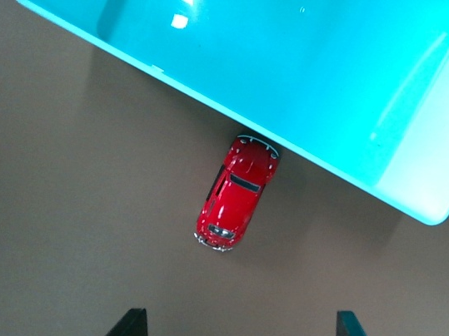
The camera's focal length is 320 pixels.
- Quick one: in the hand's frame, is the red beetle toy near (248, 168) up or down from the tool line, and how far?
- 7.4 centimetres up.
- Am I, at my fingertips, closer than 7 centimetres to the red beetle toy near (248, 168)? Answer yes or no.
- No.
